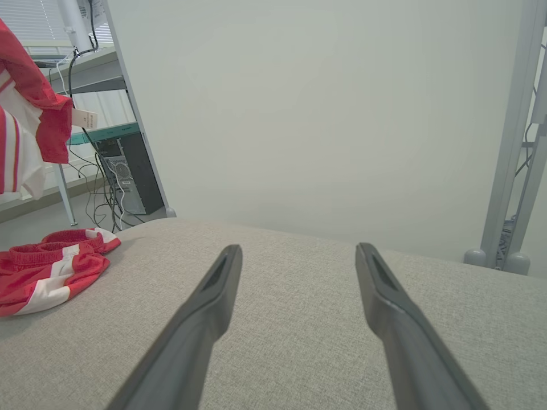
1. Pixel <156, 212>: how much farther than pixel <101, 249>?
116.2 cm
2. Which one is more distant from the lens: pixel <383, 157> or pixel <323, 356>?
Pixel <383, 157>
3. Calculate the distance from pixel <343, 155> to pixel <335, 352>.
46.0 cm
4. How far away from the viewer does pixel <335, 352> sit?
21.5 cm
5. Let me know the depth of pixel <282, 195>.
73.4 cm
